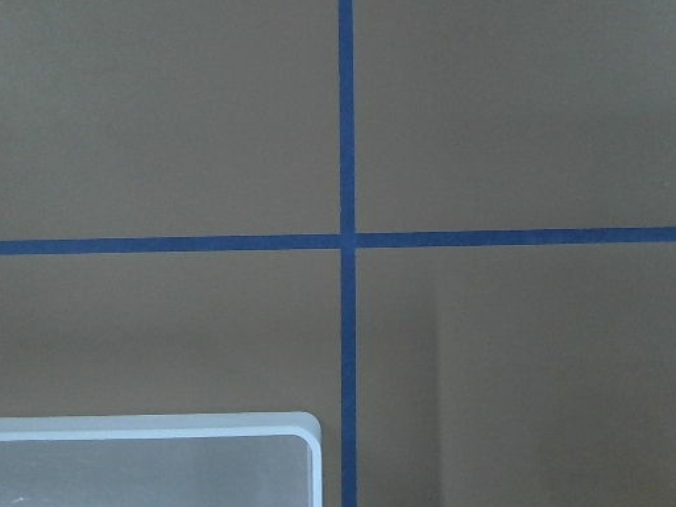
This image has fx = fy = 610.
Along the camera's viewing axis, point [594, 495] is 38.2 cm out.
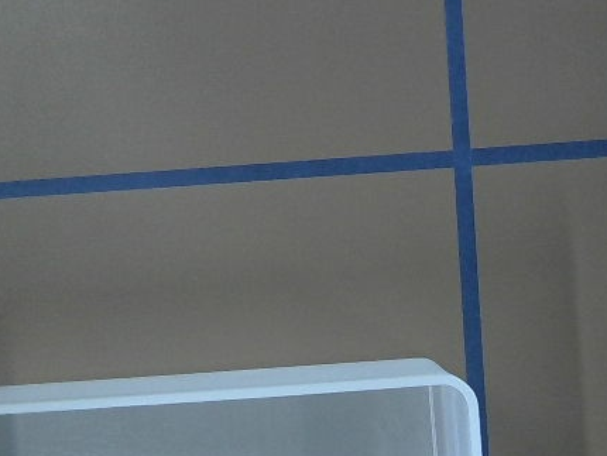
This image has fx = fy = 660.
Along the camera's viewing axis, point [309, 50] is 38.4 cm out.
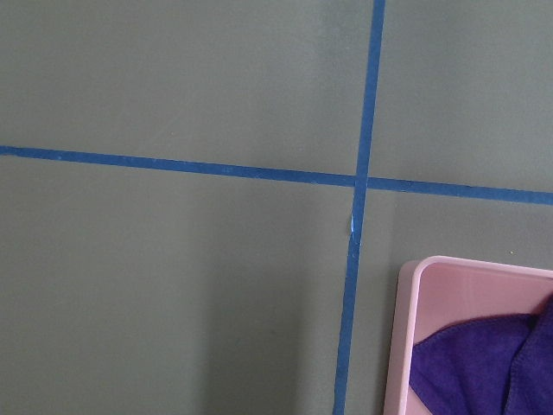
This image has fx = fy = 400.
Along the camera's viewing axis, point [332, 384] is 34.4 cm out.
